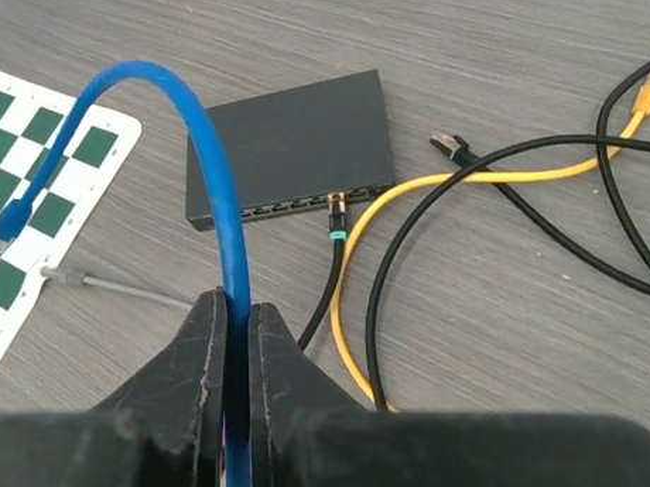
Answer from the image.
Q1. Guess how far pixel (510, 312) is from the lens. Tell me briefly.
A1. Maybe 40.9cm.

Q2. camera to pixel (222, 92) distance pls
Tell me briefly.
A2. It's roughly 53.3cm from the lens.

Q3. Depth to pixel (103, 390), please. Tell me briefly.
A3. Depth: 44.7cm.

